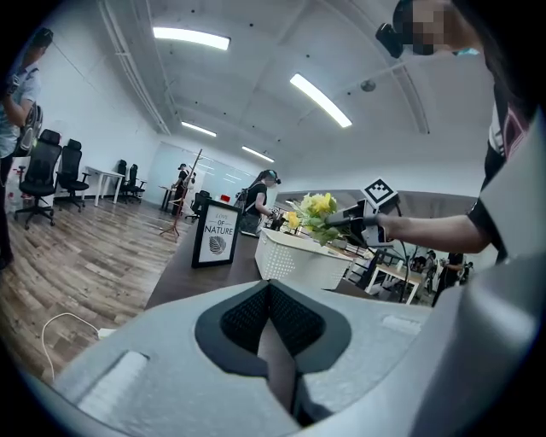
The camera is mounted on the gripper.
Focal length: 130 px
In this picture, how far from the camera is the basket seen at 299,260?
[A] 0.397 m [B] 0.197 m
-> A
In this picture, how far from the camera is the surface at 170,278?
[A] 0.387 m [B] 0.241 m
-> B
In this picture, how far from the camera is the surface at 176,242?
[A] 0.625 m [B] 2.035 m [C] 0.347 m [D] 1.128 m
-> B
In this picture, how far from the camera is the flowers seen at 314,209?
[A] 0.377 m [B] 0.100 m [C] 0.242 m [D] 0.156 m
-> A
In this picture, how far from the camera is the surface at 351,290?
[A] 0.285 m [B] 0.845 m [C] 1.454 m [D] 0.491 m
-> D
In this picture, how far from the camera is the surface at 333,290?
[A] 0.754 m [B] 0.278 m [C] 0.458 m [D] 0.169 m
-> C
